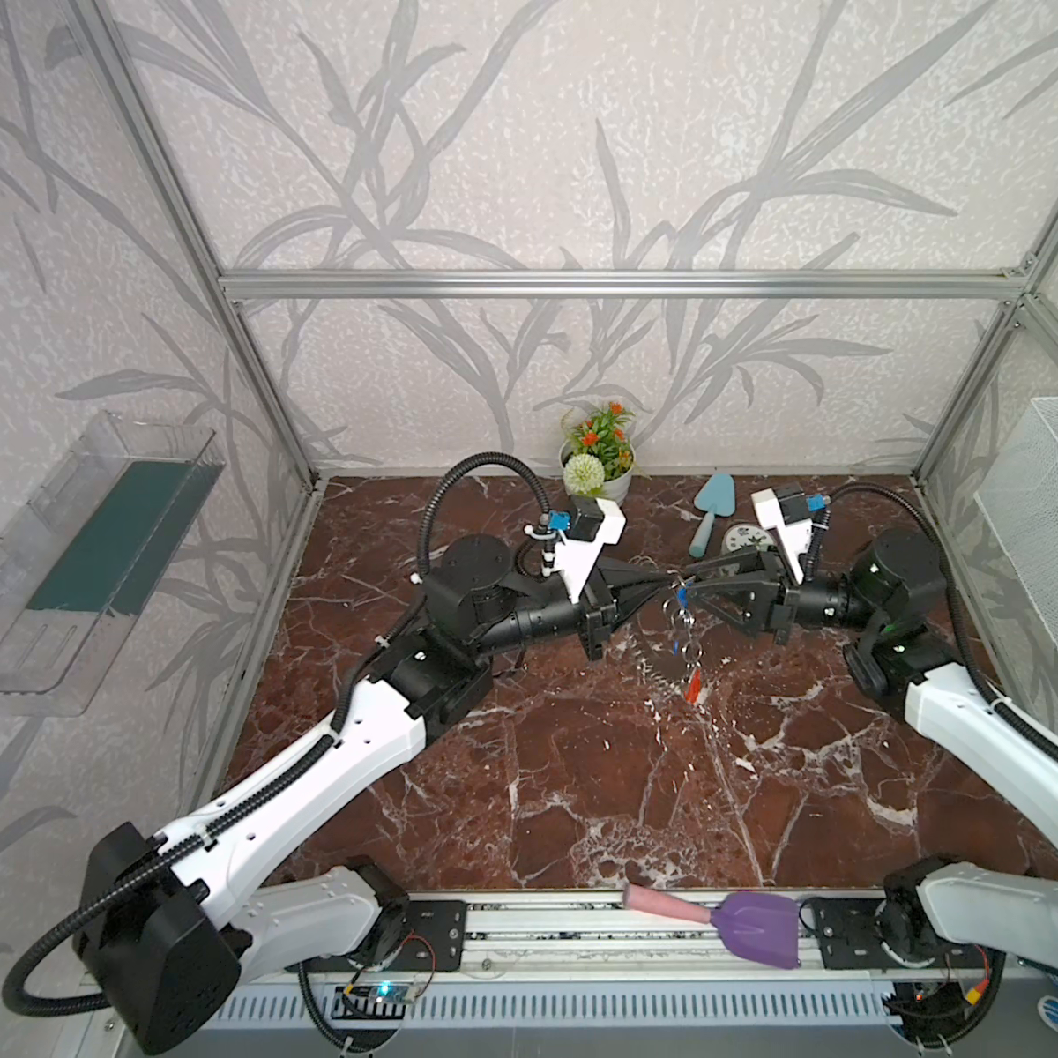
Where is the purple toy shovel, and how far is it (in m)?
(762, 929), 0.752 m
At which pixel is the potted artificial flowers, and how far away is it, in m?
(597, 458), 1.051 m
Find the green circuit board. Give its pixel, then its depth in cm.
(371, 993), 71.8 cm
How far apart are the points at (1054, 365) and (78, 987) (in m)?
1.43
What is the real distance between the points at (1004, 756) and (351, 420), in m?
1.10
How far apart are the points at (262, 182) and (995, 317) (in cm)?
110.7
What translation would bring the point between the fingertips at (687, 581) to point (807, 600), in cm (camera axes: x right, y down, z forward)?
11.2, 1.6, -3.3
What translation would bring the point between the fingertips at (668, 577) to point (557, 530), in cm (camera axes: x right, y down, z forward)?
-10.5, -4.7, -7.5
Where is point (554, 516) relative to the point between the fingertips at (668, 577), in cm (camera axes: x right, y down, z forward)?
-10.7, -5.8, -9.0
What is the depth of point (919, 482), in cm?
125.9
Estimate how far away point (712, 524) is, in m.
1.15
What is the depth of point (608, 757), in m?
0.89
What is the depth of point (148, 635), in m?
0.85
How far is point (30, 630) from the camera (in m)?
0.65
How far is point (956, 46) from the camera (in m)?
0.77
